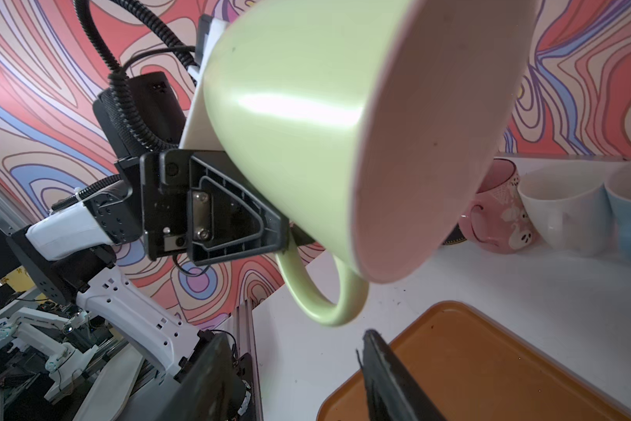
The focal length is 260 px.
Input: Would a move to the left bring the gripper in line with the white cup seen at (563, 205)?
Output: Nope
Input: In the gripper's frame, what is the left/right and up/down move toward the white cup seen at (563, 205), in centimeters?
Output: 31.8 centimeters right; 6.0 centimeters down.
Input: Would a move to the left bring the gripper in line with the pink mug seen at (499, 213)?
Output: Nope
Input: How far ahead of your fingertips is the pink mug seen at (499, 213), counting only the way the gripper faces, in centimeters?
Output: 27.1 centimeters forward.
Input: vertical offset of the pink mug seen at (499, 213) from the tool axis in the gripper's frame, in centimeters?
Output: 10.3 centimeters down.
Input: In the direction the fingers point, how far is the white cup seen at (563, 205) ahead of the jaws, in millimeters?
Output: 212 millimeters forward.
